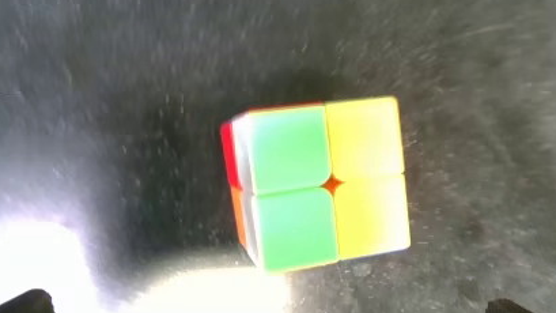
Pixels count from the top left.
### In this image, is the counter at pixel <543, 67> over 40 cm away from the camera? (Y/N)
N.

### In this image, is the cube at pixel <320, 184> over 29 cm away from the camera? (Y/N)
N.

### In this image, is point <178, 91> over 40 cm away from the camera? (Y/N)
N.

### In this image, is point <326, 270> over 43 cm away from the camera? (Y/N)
N.

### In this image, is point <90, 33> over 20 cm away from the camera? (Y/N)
N.

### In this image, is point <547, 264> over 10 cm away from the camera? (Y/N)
Y.

